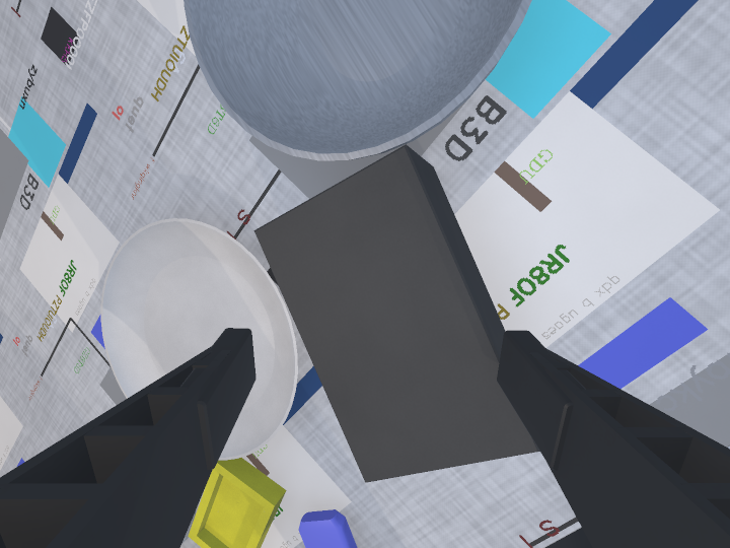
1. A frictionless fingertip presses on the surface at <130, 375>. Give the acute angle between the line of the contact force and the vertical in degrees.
33 degrees
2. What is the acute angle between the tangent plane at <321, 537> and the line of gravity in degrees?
90 degrees
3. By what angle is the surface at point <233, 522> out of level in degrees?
0 degrees
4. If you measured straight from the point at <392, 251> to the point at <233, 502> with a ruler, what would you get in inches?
9.9 inches
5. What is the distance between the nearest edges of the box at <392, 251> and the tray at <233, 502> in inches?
4.6 inches
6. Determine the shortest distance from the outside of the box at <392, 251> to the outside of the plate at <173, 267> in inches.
1.3 inches
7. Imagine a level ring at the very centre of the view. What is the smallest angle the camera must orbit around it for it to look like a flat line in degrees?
68 degrees
